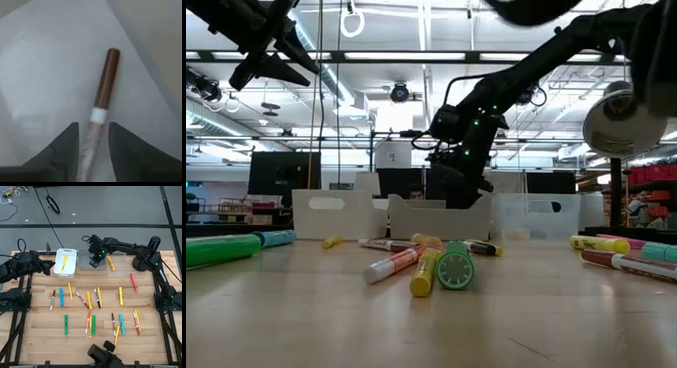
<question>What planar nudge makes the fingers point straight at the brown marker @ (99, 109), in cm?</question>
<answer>0.6 centimeters right and 0.3 centimeters up.</answer>
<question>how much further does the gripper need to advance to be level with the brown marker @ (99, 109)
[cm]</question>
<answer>I'd say 2.5 centimeters.</answer>
